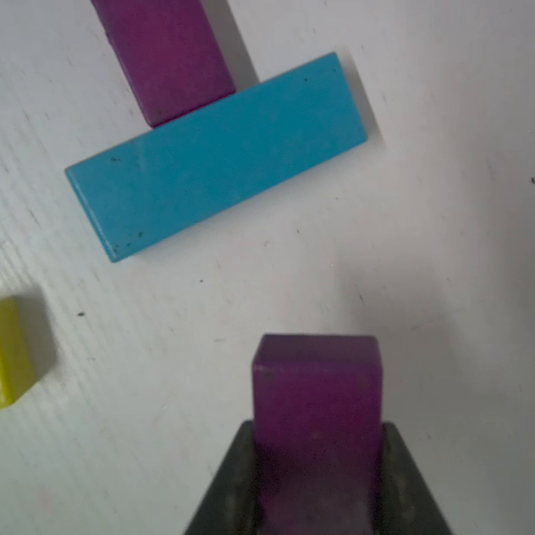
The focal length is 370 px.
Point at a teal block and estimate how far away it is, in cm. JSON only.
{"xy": [165, 180], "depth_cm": 11.5}
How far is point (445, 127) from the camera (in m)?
0.150
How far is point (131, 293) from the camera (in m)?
0.128
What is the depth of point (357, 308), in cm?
14.6
